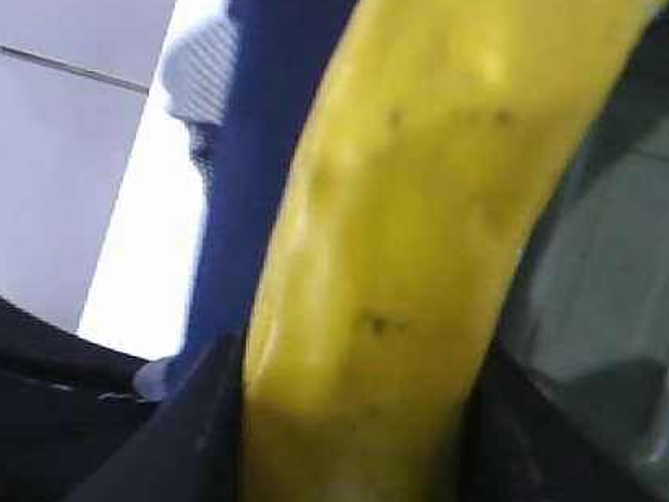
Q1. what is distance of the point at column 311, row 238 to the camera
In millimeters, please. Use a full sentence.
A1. The camera is 86 millimetres from the point at column 311, row 238.

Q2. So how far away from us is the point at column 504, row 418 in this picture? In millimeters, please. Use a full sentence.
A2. The camera is 91 millimetres from the point at column 504, row 418.

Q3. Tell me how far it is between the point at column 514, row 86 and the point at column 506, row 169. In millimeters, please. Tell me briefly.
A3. My estimate is 9 millimetres.

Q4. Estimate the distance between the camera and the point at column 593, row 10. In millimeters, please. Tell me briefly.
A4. It's roughly 81 millimetres from the lens.

